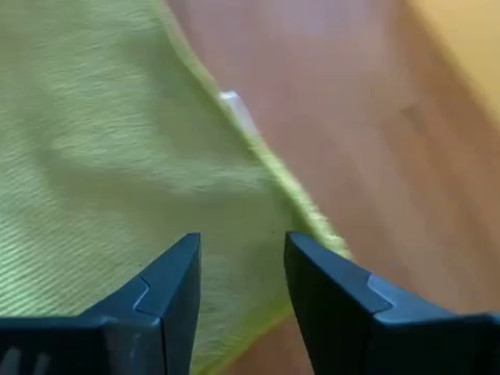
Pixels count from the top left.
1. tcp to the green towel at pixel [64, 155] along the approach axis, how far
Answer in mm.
25 mm
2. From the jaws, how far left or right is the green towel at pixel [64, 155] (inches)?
Left 2.6 in
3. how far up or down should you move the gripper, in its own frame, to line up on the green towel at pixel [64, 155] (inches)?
Up 0.9 in
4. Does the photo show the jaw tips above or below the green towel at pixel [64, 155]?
Below
